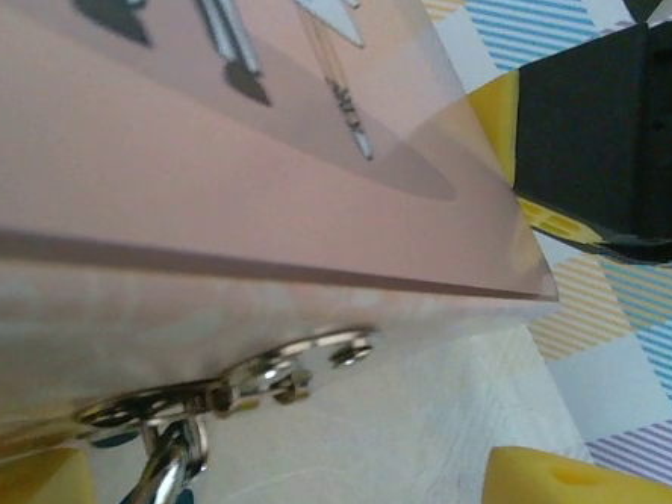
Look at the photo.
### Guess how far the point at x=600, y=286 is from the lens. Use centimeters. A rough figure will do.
The picture puts the point at x=600, y=286 at a depth of 59cm.

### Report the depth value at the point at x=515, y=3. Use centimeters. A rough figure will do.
From the viewpoint of this photo, the point at x=515, y=3 is 57cm away.

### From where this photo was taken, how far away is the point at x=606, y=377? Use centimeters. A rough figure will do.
The point at x=606, y=377 appears at a camera distance of 60cm.

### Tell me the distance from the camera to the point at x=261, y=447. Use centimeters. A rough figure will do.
In camera coordinates, the point at x=261, y=447 has a depth of 17cm.

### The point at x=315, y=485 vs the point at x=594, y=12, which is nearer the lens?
Between the point at x=315, y=485 and the point at x=594, y=12, the one closer to the camera is the point at x=315, y=485.

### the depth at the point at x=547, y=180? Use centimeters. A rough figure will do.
Looking through the camera, the point at x=547, y=180 is about 17cm away.

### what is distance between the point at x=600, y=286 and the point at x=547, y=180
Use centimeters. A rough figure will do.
Measured in 3D, the distance from the point at x=600, y=286 to the point at x=547, y=180 is 46cm.

